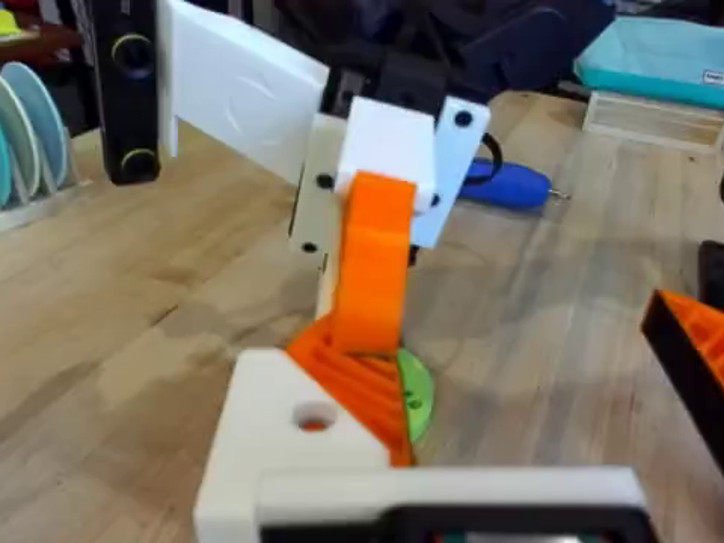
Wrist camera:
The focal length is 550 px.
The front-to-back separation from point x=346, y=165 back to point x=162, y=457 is 15.6 cm.
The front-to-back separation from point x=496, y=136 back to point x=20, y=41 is 58.1 cm.
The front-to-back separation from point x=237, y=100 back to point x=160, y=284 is 19.1 cm.
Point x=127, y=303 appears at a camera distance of 43.3 cm.
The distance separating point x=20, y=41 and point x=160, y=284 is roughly 121.1 cm.
